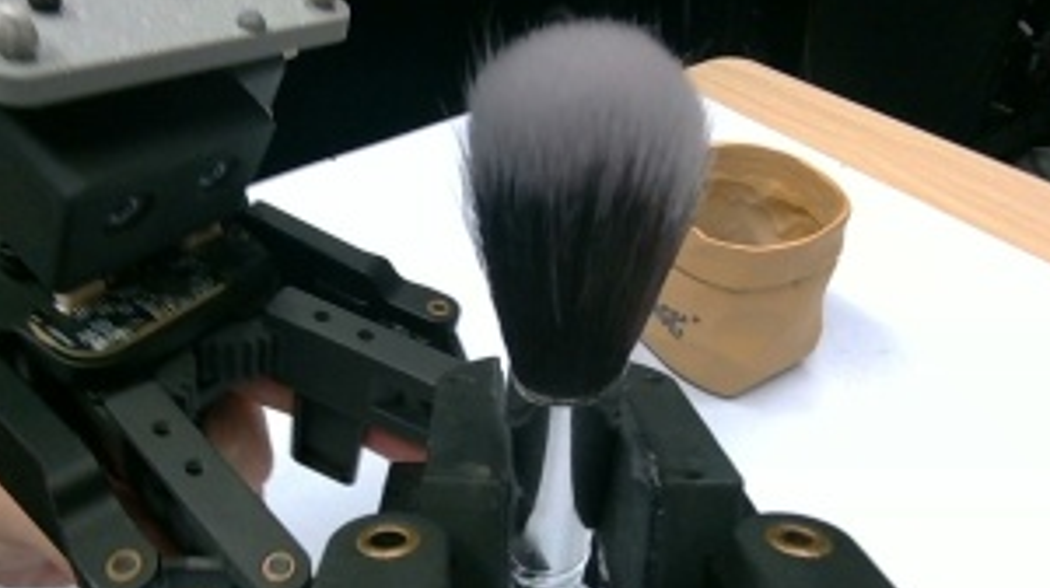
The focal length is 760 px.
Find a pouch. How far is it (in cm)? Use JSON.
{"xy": [750, 274], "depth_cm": 26.2}
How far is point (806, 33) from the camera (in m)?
1.358
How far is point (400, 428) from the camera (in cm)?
15.9
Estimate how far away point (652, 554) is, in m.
0.075
